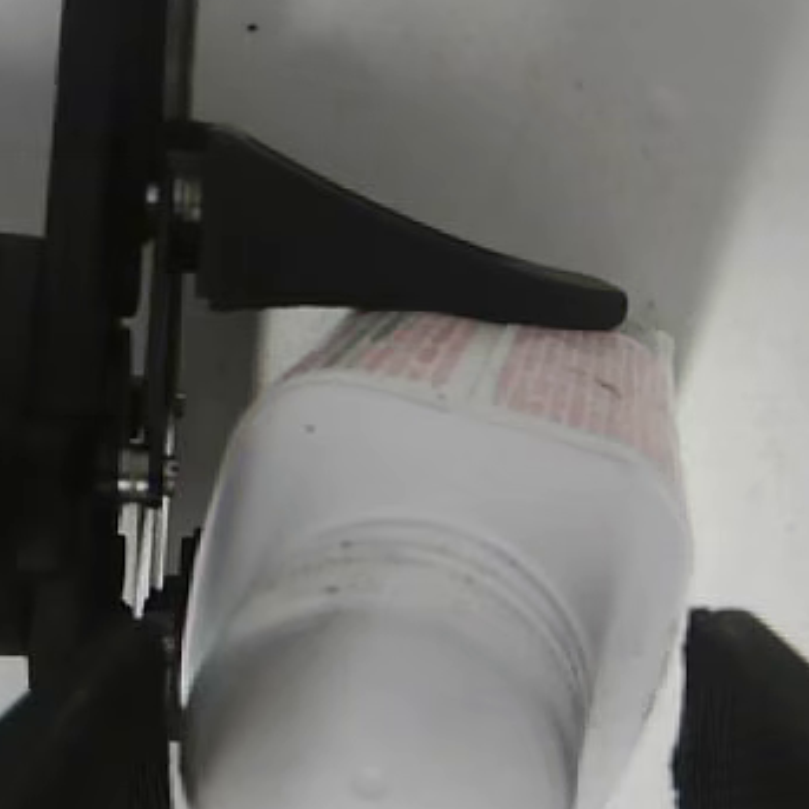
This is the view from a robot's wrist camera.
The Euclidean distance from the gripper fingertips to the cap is 1.4 centimeters.
